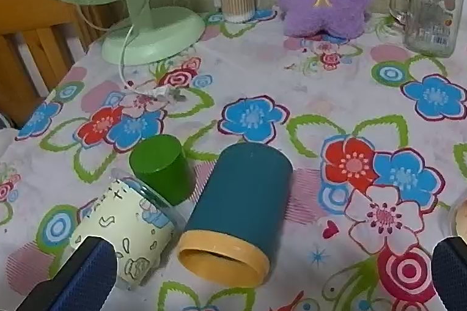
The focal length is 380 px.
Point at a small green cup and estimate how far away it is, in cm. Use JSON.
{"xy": [160, 170], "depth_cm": 30.2}
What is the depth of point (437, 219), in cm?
29.5
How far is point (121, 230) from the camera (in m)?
0.24
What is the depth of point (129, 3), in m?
0.52
